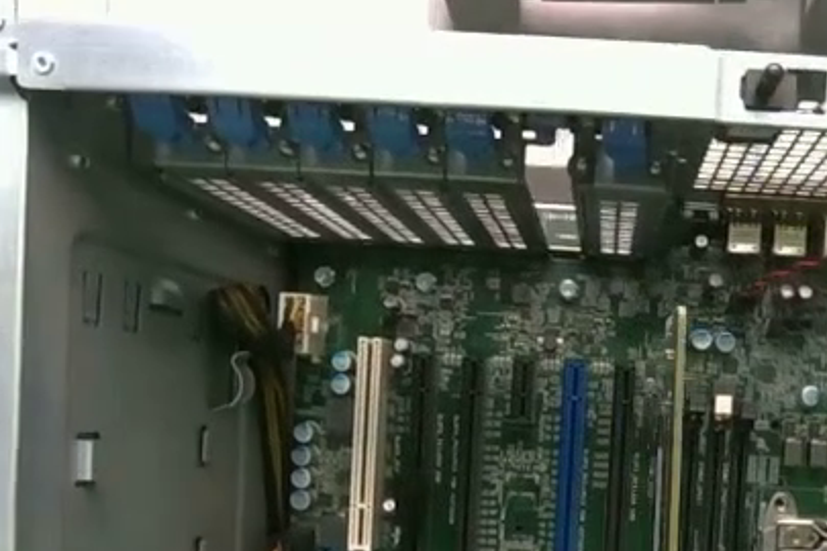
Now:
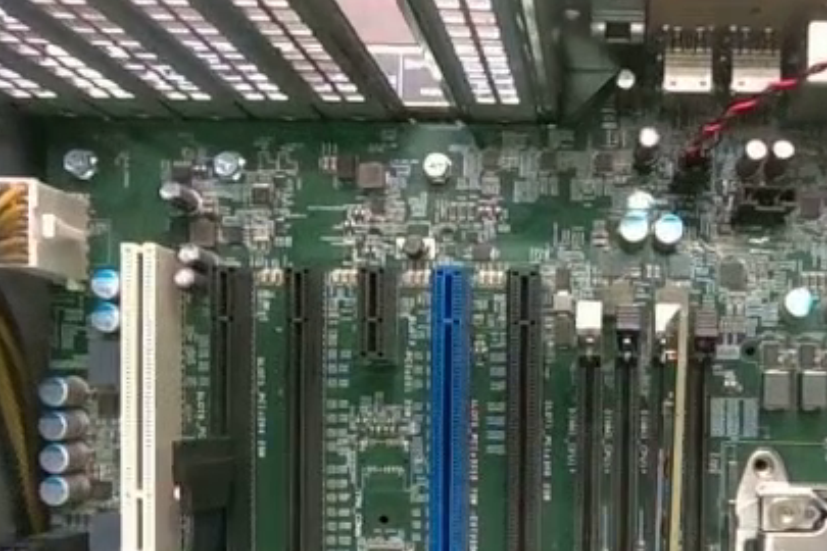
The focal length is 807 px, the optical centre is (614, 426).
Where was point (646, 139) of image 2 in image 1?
[713, 282]
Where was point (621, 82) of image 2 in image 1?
[698, 242]
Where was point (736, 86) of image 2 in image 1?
[776, 250]
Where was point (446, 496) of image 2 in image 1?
[567, 515]
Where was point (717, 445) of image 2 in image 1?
[750, 488]
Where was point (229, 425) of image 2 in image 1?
[422, 461]
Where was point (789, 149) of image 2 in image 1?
[809, 292]
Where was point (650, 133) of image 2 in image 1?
[716, 278]
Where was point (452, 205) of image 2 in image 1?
[577, 316]
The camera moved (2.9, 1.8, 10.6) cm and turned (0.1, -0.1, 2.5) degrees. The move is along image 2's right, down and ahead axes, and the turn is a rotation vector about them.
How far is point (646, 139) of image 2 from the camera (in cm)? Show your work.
Same point in image 1: (713, 282)
Lens distortion: small
With the camera's turn undone = (713, 282) rotated by (-0.1, 0.1, -2.5) degrees = (708, 279)
Parallax in y = 279 - 139 = 140 px
Pixels from centre = 279 - 426 = -147 px
Depth = (focal length × move down - pixels from centre × move ahead) / parallax = (807 × 1.8 - (-147) × 10.6) / 140 = (1452.6 - (-1558.2)) / 140 = 3010.8 / 140 = 21.5 cm
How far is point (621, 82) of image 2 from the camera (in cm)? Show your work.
Same point in image 1: (698, 242)
Lens distortion: small
With the camera's turn undone = (698, 242) rotated by (-0.1, 0.1, -2.5) degrees = (691, 240)
Parallax in y = 240 - 82 = 158 px
Pixels from centre = 240 - 426 = -186 px
Depth = (focal length × move down - pixels from centre × move ahead) / parallax = (807 × 1.8 - (-186) × 10.6) / 158 = (1452.6 - (-1971.6)) / 158 = 3424.2 / 158 = 21.7 cm
